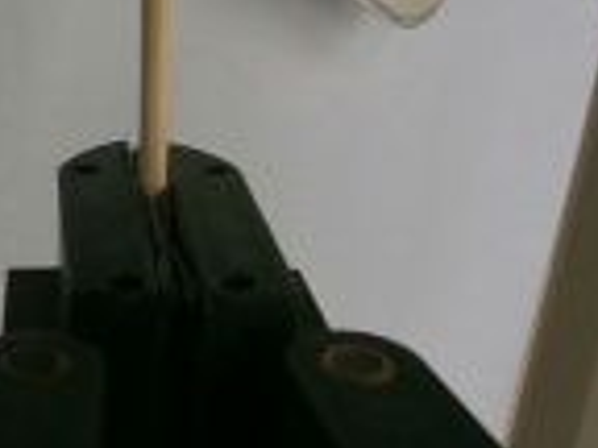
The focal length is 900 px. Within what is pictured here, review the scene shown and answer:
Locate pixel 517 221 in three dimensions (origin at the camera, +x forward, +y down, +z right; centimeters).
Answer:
(39.5, -0.2, 8.3)

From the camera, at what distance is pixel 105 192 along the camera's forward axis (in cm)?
9.2

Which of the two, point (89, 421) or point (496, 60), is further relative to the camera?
point (496, 60)

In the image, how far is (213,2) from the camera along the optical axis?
18.4 centimetres

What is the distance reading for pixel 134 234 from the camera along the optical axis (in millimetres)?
86

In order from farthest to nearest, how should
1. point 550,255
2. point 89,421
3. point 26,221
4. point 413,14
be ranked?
point 550,255, point 413,14, point 26,221, point 89,421

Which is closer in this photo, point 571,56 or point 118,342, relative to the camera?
point 118,342

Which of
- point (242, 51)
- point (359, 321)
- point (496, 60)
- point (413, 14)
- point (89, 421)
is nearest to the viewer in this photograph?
point (89, 421)

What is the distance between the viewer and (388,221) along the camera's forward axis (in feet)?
0.93

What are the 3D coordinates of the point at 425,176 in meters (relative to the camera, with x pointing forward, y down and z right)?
(0.300, -0.015, 0.037)

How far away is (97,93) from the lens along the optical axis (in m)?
0.16

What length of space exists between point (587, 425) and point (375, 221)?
1.32 meters

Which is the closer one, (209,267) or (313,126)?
(209,267)

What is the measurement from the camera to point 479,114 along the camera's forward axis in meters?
0.33

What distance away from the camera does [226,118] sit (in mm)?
197

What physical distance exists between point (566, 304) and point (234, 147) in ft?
4.61

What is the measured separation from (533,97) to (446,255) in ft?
0.28

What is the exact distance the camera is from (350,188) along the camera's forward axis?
0.26 m

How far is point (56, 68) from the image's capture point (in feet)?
0.48

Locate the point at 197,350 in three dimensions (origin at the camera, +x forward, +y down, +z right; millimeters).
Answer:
(79, 11, -9)

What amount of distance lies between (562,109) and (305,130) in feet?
0.71

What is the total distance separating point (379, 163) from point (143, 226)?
0.19 metres
